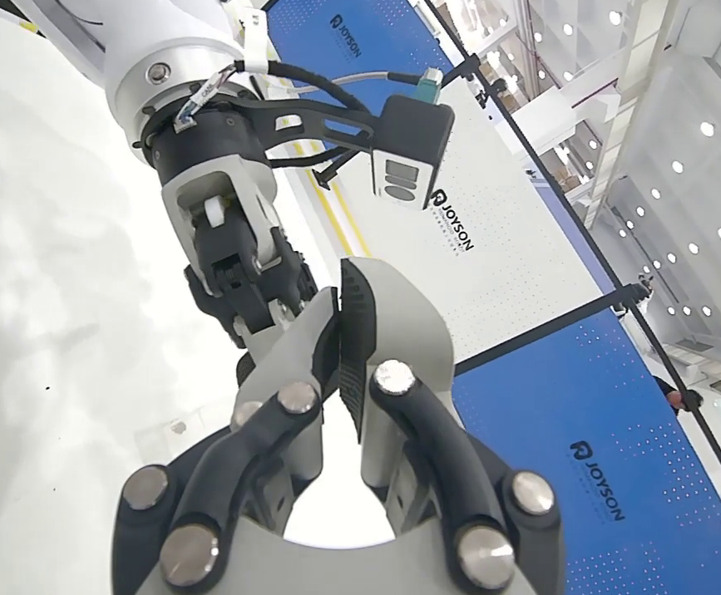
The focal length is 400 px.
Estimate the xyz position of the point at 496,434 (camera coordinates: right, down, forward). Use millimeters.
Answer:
(675, 705, 2088)

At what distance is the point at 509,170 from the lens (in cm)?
194.8

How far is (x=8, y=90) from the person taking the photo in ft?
0.973

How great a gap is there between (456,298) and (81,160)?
196.0 centimetres

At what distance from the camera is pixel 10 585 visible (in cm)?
19.0

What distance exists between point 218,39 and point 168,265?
0.799ft

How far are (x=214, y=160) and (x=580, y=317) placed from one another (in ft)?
6.752

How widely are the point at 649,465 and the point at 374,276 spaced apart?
223.9cm

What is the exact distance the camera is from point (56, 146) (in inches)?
12.54

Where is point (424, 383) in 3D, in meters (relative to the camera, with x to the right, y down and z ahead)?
(0.014, 0.020, 0.092)

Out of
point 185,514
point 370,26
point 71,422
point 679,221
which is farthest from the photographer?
point 679,221

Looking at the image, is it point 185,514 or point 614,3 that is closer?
point 185,514

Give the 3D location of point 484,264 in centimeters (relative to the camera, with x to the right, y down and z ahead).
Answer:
(62.3, -14.7, 206.6)

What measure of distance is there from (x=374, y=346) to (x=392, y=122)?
0.125 metres

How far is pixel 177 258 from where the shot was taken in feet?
1.287

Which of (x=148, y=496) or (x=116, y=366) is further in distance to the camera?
(x=116, y=366)

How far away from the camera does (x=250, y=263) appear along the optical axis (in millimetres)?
158

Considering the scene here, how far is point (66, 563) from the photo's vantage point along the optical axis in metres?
0.216

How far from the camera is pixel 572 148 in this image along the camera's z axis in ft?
18.520

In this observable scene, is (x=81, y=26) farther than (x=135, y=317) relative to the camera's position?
No

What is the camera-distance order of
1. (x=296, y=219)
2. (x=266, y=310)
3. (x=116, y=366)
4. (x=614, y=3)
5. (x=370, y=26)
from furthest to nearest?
(x=614, y=3) > (x=370, y=26) > (x=296, y=219) > (x=116, y=366) > (x=266, y=310)

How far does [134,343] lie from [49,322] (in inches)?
2.47

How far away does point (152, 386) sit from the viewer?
1.014 feet
